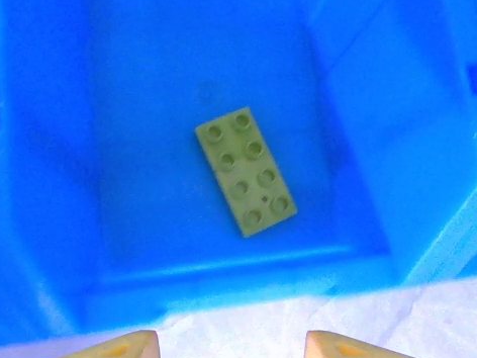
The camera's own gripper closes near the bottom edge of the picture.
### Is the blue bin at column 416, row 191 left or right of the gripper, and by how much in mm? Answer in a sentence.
The arm's lateral step to align the jaws with the blue bin at column 416, row 191 is 69 millimetres right.

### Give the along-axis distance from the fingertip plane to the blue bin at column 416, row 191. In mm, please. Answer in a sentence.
Moving straight along its axis, the tool tip reaches the level of the blue bin at column 416, row 191 after 65 millimetres.

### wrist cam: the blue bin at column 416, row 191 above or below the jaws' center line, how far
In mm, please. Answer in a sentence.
The vertical component of the blue bin at column 416, row 191's offset from the gripper axis, in the wrist image, is 12 millimetres up.

